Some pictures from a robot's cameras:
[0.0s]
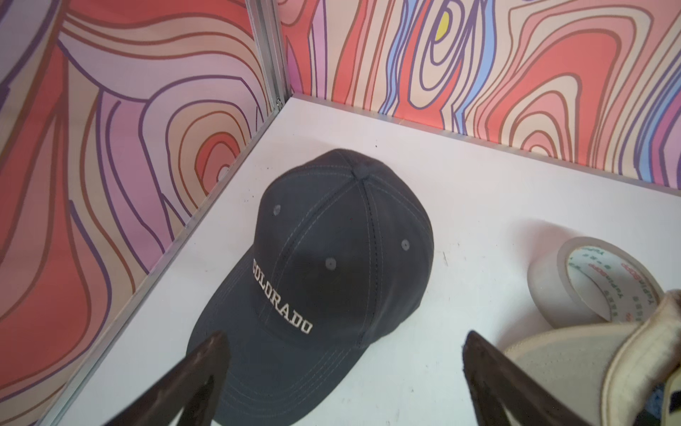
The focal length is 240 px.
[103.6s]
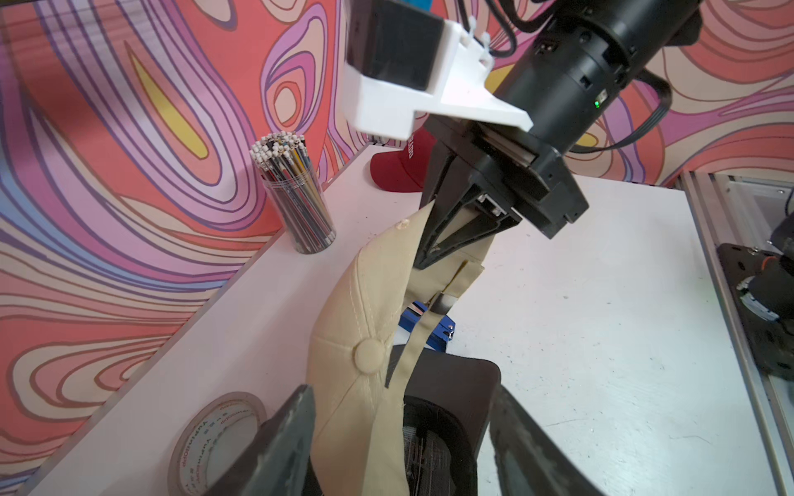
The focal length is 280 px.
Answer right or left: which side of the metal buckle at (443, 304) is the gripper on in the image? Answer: left
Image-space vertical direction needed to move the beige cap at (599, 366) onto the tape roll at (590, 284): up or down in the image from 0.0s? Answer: up
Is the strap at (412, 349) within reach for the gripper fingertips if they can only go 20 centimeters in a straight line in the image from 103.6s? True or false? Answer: true
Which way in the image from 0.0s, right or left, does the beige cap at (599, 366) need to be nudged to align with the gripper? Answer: left
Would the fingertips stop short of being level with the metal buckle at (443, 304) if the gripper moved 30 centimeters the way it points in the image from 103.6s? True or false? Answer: false
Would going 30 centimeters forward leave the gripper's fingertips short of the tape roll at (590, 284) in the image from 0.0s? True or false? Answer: false
